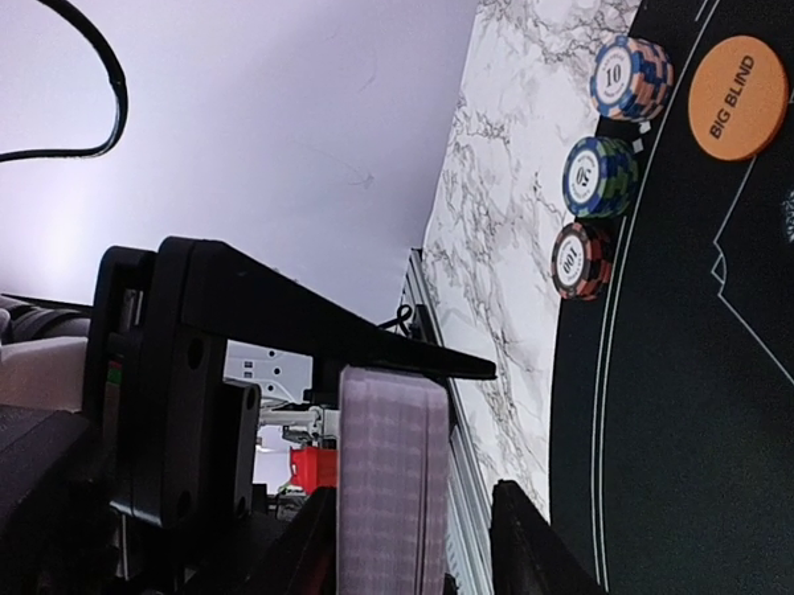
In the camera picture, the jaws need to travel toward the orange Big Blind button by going up.
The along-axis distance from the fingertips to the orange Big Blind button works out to 8 centimeters.
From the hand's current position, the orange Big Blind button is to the right.
